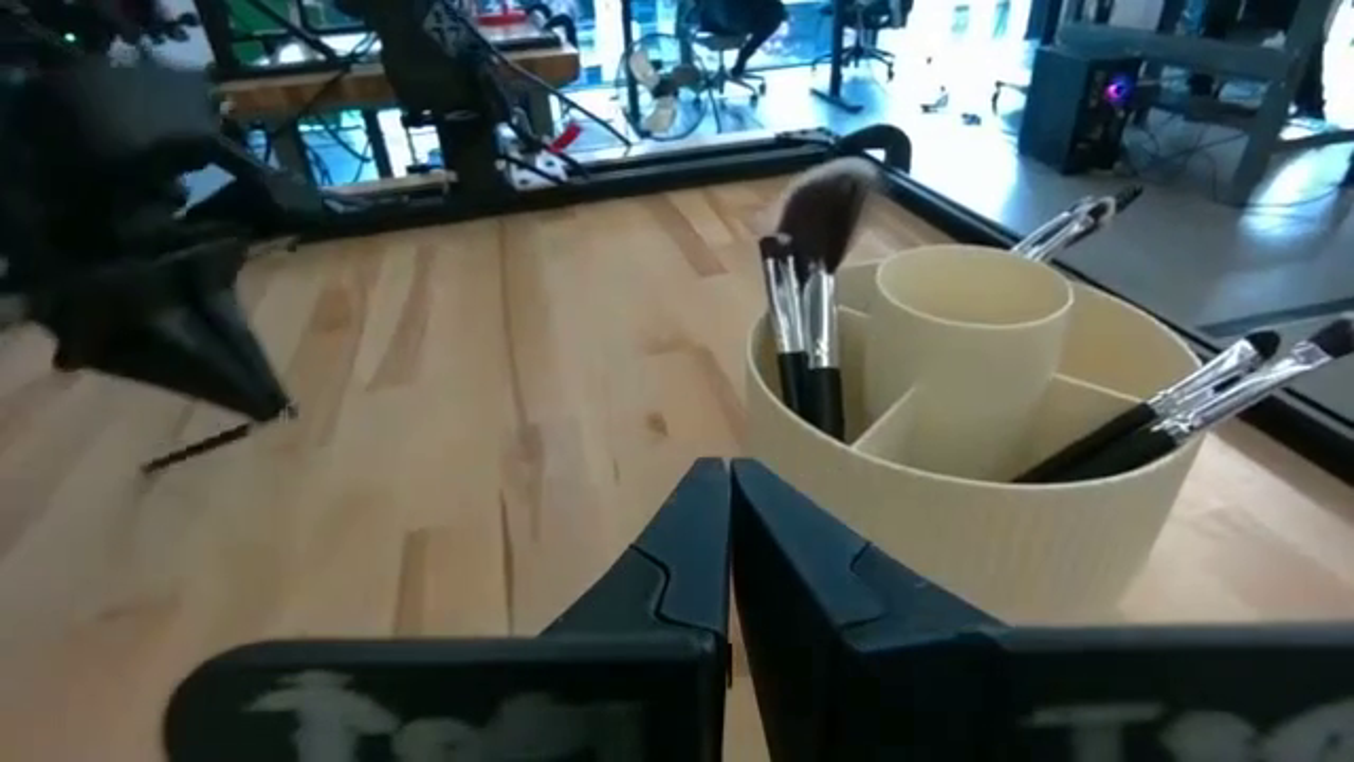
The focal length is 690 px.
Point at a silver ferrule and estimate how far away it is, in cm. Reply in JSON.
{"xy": [819, 288], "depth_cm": 26.4}
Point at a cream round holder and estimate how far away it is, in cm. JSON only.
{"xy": [1037, 549], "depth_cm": 19.4}
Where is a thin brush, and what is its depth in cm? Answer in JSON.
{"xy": [1253, 350], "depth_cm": 18.6}
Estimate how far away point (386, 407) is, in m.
0.395
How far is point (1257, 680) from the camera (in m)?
0.035
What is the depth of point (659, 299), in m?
0.488
